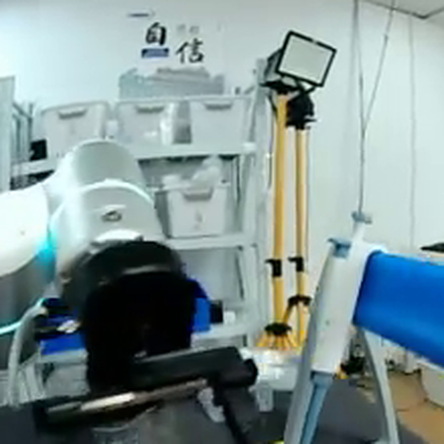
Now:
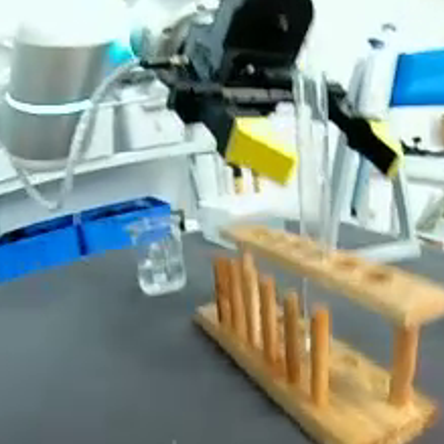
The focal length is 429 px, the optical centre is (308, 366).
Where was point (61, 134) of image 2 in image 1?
[3, 348]
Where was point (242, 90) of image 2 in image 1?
[117, 389]
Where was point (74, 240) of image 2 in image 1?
hidden
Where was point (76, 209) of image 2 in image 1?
hidden
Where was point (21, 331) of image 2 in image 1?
out of view
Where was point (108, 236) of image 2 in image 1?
hidden
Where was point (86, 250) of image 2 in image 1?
hidden
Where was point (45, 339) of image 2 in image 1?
out of view
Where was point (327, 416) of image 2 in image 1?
out of view
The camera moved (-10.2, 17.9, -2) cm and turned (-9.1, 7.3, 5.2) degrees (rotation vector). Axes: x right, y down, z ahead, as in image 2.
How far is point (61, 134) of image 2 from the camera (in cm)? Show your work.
Match in image 1: (3, 348)
Lens distortion: too large to triangulate
Estimated depth ≈ 30.9 cm
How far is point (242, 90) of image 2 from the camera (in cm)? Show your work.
Match in image 1: (117, 389)
Lens distortion: too large to triangulate
Estimated depth ≈ 24.8 cm
